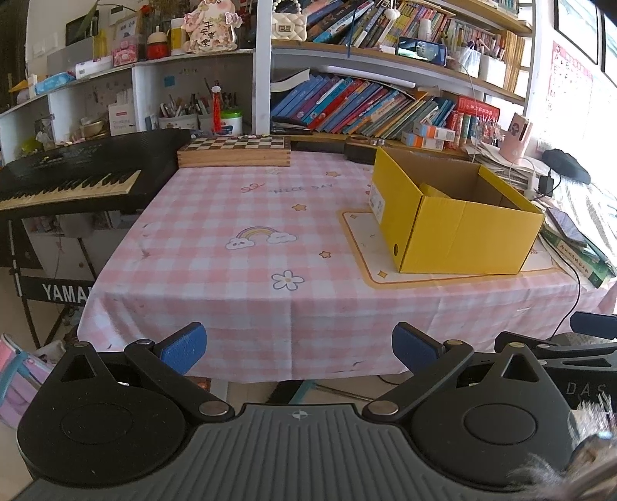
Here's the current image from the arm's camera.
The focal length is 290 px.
is the yellow cardboard box @ [459, 231] further away than 30 inches from cam
(yes/no) Answer: no
What's the camera depth reading for the spot at pixel [125, 150] (inches)? Just the number. Answer: 26.4
Tell me the distance from the viewpoint to the wooden chessboard box @ [235, 150]. In inches, please. Just the number. Answer: 26.0
Please compute the straight-line distance between the spot at pixel [309, 172] and the yellow cardboard box @ [459, 231]. In inches, please. Just the number. Answer: 16.4
What is the direct line distance between the spot at pixel [444, 293] and the black keyboard @ [66, 177] (inches)? Just the number. Answer: 36.5
depth check: the spot at pixel [309, 172] vs the pink checked table @ [239, 216], which is farther Answer: spot at pixel [309, 172]
